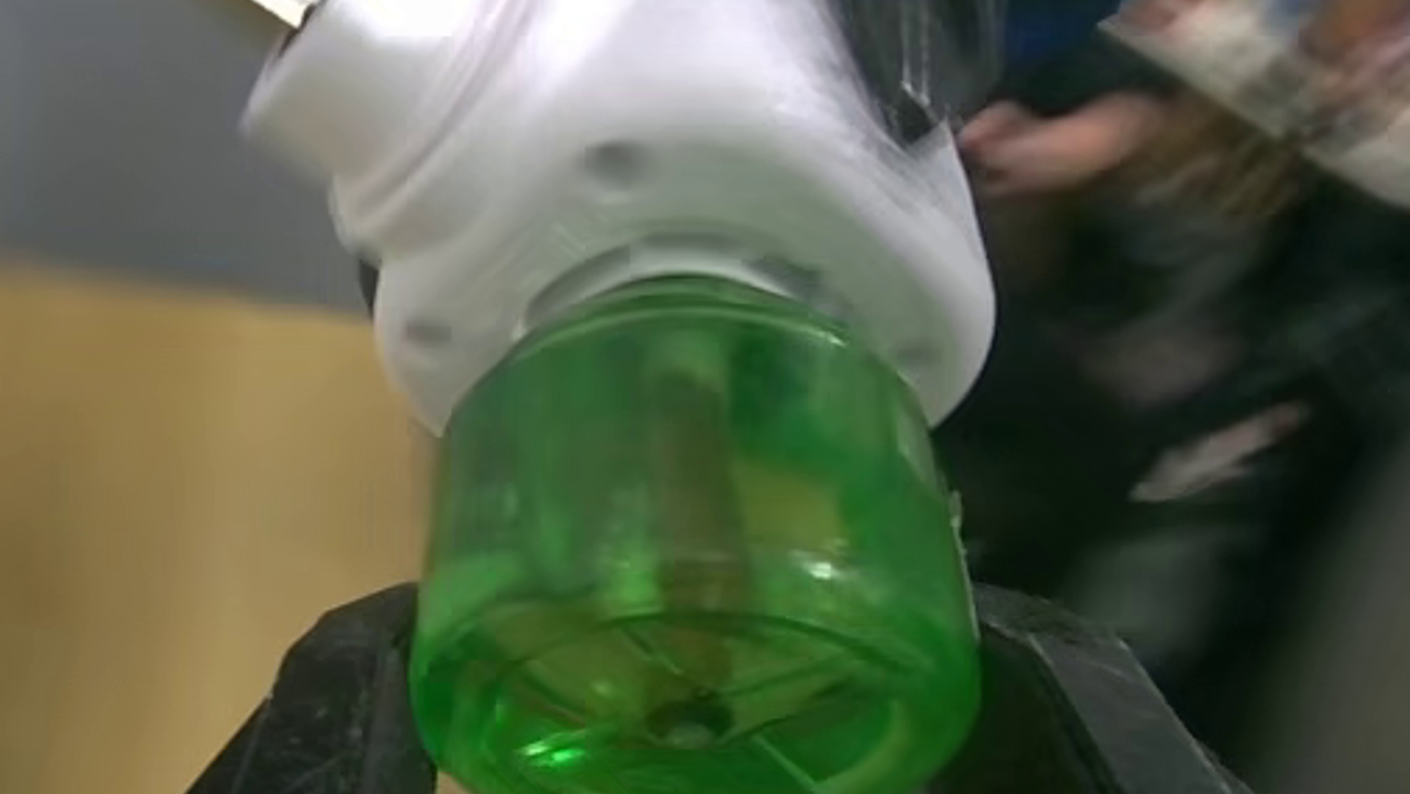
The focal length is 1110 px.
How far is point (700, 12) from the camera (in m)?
0.086
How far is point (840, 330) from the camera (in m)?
0.083
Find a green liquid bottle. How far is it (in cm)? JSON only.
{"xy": [700, 617], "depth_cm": 6.8}
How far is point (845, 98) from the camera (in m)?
0.087
